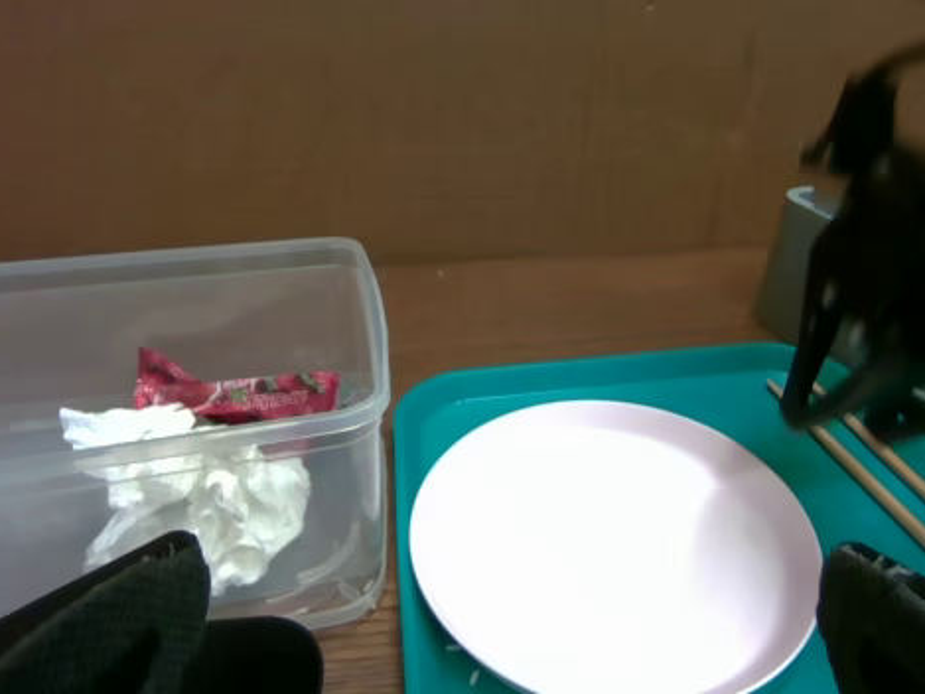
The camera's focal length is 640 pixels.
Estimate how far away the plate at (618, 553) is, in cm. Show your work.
Actual size ≈ 18.3 cm
Edge pixels: (409, 547), (819, 547)
Apparent size = 819 - 409 = 410 px
Depth = focal length × actual size / apparent size = 640 × 18.3 / 410 = 28.6 cm
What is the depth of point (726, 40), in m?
0.558
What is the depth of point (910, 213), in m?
0.207
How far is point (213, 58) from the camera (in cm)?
50.6
